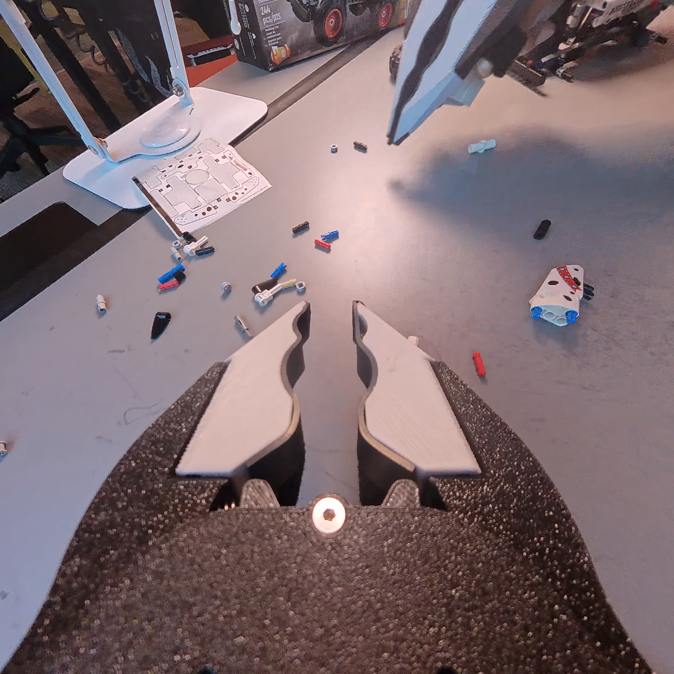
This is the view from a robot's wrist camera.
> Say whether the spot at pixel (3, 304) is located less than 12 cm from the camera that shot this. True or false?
False.
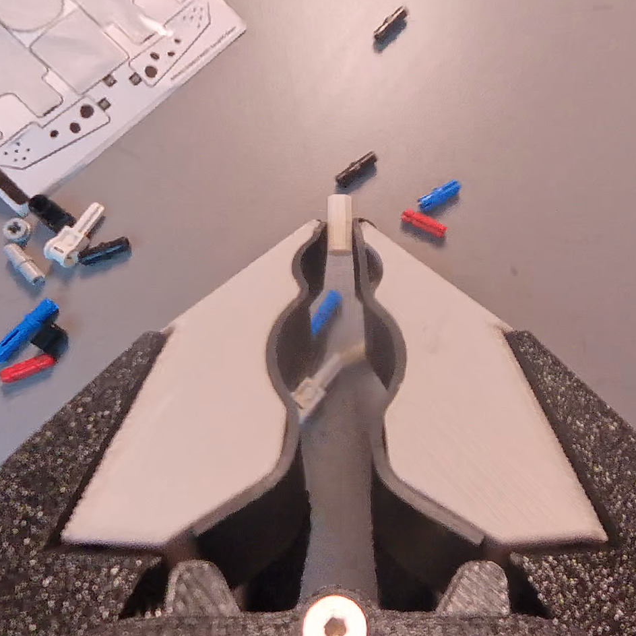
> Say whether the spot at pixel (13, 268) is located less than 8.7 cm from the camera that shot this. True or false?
False.
